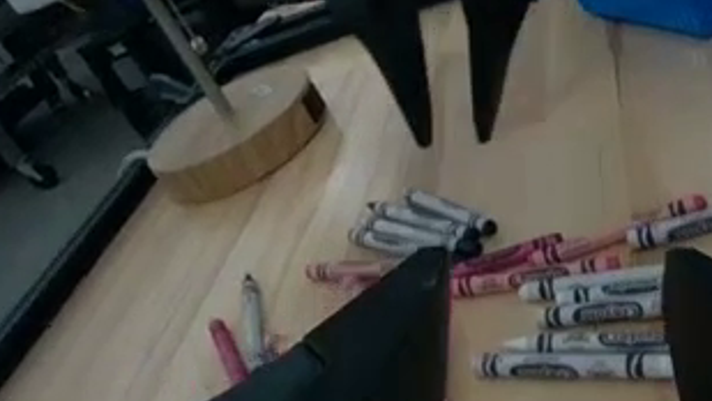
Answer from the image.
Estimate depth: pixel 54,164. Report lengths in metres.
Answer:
3.599 metres
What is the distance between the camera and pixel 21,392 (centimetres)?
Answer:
47.9 centimetres
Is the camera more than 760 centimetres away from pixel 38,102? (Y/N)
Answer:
N
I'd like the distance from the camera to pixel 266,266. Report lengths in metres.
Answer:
0.461 metres
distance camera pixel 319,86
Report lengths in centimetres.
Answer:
66.0 centimetres
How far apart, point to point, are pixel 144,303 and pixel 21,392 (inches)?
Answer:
3.1 inches
